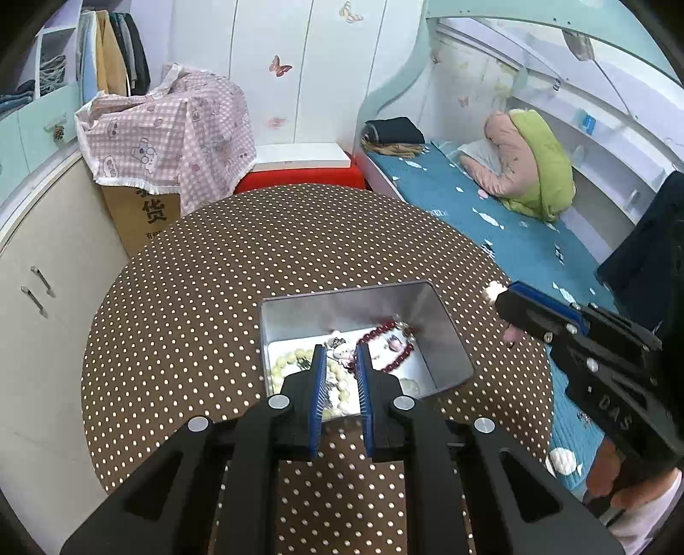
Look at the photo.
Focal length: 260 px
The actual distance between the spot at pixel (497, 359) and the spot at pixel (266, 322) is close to 25 centimetres.
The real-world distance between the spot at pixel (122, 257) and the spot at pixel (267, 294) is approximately 106 centimetres.
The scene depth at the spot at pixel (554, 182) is 98 centimetres.
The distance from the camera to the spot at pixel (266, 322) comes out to 20 centimetres.
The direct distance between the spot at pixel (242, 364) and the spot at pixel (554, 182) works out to 156 centimetres.
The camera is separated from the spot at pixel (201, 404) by 19 centimetres.
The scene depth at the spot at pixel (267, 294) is 28 centimetres.
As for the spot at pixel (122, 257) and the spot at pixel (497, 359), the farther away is the spot at pixel (122, 257).
